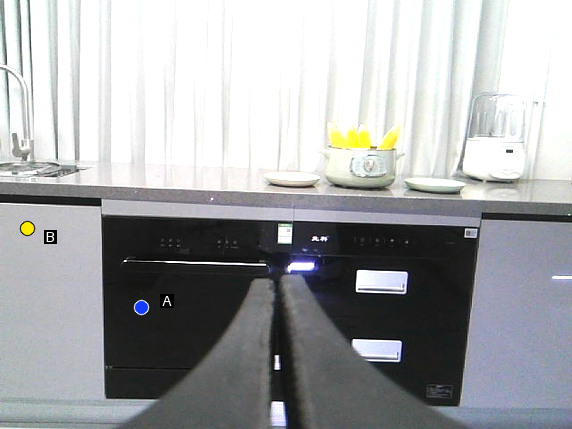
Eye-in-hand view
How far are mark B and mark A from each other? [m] 0.41 meters
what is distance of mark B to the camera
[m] 1.33 meters
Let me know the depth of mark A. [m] 1.39 meters
